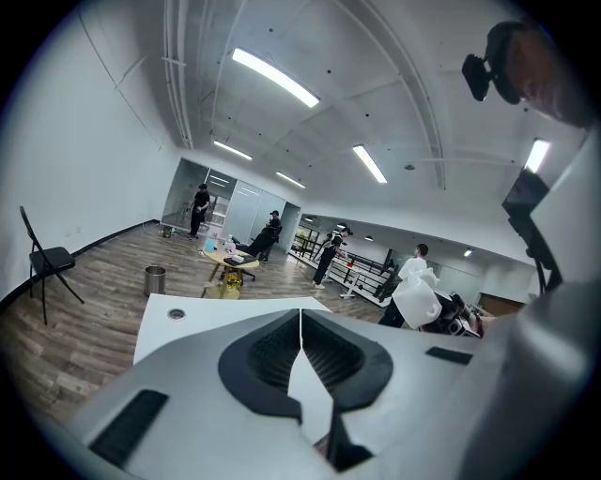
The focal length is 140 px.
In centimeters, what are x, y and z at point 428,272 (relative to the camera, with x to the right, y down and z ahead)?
(31.1, 8.1, 26.7)

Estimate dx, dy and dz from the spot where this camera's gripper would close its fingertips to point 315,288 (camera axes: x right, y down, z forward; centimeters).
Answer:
(38.2, 114.3, 318.1)

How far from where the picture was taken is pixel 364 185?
4.212 m

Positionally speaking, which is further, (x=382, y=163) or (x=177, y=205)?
(x=177, y=205)

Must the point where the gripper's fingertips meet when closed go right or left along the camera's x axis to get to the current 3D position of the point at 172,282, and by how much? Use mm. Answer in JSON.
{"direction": "left", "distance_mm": 1716}

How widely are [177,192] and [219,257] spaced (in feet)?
15.335

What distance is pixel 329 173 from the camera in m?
5.134

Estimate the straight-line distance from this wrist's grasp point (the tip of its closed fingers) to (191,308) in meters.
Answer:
0.567

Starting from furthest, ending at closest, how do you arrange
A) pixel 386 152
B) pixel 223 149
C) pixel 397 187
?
pixel 223 149, pixel 397 187, pixel 386 152

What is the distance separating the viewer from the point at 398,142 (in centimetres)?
229.0

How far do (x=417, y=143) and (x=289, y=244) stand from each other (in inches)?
203.61

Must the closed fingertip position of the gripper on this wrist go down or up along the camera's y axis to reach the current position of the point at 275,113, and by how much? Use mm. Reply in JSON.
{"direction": "up", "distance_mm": 3174}

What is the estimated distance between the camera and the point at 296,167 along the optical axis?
544.3 centimetres

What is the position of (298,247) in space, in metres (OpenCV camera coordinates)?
(-0.068, 0.337, 5.781)

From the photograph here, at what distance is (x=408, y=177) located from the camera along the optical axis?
3.123 meters

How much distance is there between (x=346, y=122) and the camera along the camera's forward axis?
244.1 centimetres

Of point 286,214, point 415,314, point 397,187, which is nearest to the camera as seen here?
point 415,314

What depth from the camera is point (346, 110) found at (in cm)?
211.8

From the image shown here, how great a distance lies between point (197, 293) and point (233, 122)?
4.664 meters

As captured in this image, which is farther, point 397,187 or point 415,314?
point 397,187

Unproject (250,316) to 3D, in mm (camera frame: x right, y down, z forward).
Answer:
(-211, 331, 540)

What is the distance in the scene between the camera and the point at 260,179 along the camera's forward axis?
17.281 ft

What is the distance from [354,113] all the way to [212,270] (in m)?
4.058

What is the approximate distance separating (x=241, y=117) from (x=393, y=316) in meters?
5.645

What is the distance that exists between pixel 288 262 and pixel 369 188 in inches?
143.47

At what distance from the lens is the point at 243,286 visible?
7.329ft
